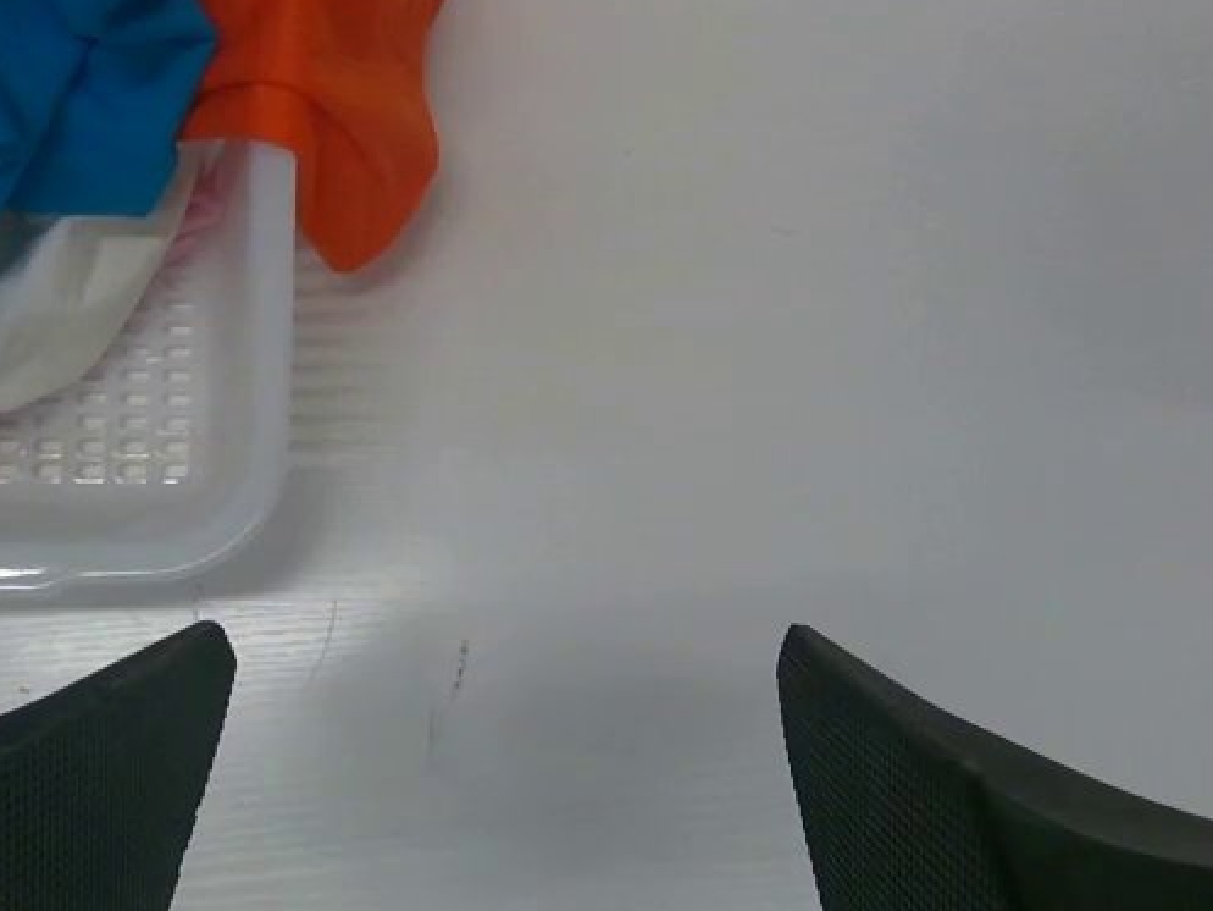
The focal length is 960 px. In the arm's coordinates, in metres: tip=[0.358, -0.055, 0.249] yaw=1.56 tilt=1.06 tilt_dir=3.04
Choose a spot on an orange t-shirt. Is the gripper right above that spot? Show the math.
Orange t-shirt: at (323, 20)
Where the gripper would land: (428, 672)
Offset right in the image ≈ -0.043 m
Offset up in the image ≈ 0.198 m
Image right, in the arm's axes = (cos(yaw), sin(yaw)) = (cos(1.56), sin(1.56)) = (0.011, 1.000)
Image up, in the arm's axes = (-sin(yaw), cos(yaw)) = (-1.000, 0.011)
Move = offset right · image right + offset up · image up = -0.043 · (0.011, 1.000) + 0.198 · (-1.000, 0.011) = (-0.198, -0.041) m
Target = tip + move = (0.358, -0.055) + (-0.198, -0.041) = (0.160, -0.096) m
Length of the move = √((-0.198)² + (-0.041)²) = 0.202 m
Lined up (within 0.02 m)? 0.202 ≥ 0.02, so no
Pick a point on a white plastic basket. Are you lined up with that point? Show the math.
White plastic basket: at (133, 475)
Where the gripper would land: (428, 672)
Offset right in the image ≈ -0.116 m
Offset up in the image ≈ 0.074 m
Image right, in the arm's axes = (cos(yaw), sin(yaw)) = (cos(1.56), sin(1.56)) = (0.011, 1.000)
Image up, in the arm's axes = (-sin(yaw), cos(yaw)) = (-1.000, 0.011)
Move = offset right · image right + offset up · image up = -0.116 · (0.011, 1.000) + 0.074 · (-1.000, 0.011) = (-0.075, -0.115) m
Target = tip + move = (0.358, -0.055) + (-0.075, -0.115) = (0.283, -0.170) m
Length of the move = √((-0.075)² + (-0.115)²) = 0.137 m
Lined up (within 0.02 m)? 0.137 ≥ 0.02, so no
